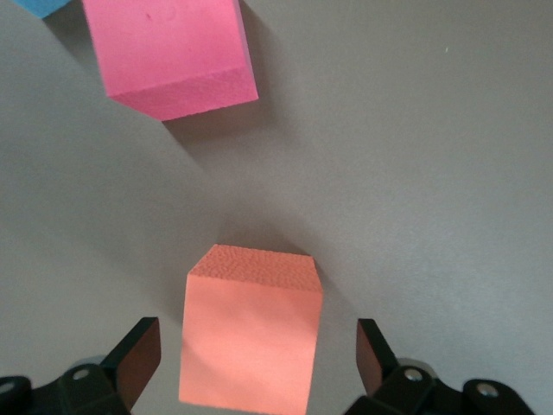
The orange cube @ (249, 337) lies roughly 2.3 cm from the fingertips.
